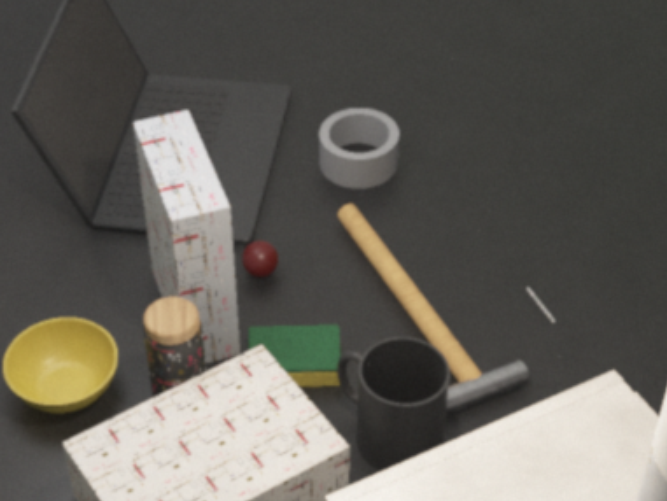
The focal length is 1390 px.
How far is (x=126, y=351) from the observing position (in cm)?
156.7

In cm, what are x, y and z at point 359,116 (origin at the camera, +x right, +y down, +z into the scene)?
(3.2, -17.0, 179.3)

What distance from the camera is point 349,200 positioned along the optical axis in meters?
1.746

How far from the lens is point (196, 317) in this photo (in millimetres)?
1409

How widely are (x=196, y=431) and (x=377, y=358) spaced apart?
0.204 metres

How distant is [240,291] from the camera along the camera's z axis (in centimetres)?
163.4

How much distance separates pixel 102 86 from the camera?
70.19 inches

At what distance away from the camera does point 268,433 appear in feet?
4.493

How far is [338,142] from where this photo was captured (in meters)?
1.811

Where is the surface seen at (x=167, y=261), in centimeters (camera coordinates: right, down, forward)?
(-18.0, 1.2, 149.9)

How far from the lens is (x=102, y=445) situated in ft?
4.450
